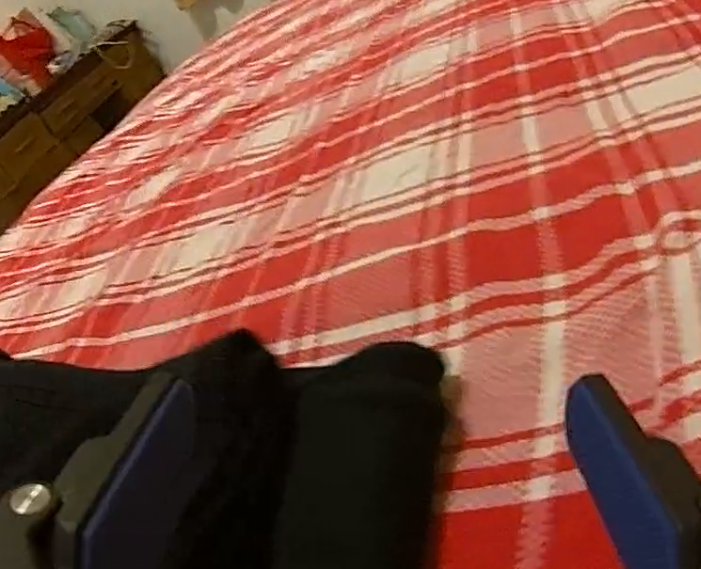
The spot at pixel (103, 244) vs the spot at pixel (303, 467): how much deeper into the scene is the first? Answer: 0.352 m.
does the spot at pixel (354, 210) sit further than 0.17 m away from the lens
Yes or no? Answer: Yes.
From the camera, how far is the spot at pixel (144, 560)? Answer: 0.083 m.
